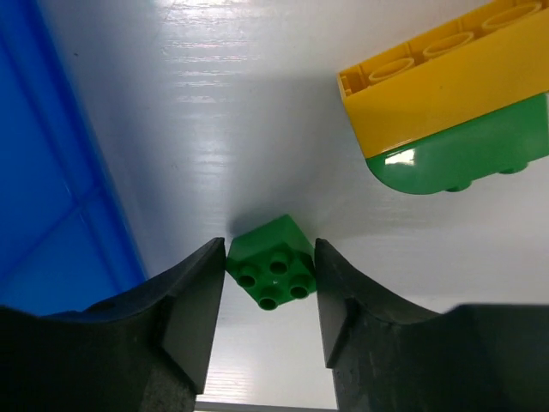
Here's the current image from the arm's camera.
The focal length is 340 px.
Operator: How far from the spot at [416, 33] is the small green brick at [274, 274] in metres? Answer in JSON.
Robot: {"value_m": 0.100}
Operator: Work out whether the spot at [31, 250] or the small green brick at [274, 274] is the more distant one. Answer in JSON.
Robot: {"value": "small green brick at [274, 274]"}
Operator: How far away from the viewer does the spot at [438, 99] sit in metres? Answer in JSON.
Robot: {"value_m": 0.087}
Operator: Work out how far the spot at [416, 33] is from the camera's viewpoint. [metres] Answer in JSON.
Robot: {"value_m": 0.106}
Operator: Give me the depth of the spot at [369, 212]. [metres] Answer in JSON.
Robot: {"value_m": 0.145}
Operator: What's the depth of the spot at [170, 244] in this frame in metres? Answer in JSON.
Robot: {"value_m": 0.164}
Operator: In this picture, how far from the camera is the spot at [301, 375] in metres? Answer in JSON.
Robot: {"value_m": 0.220}
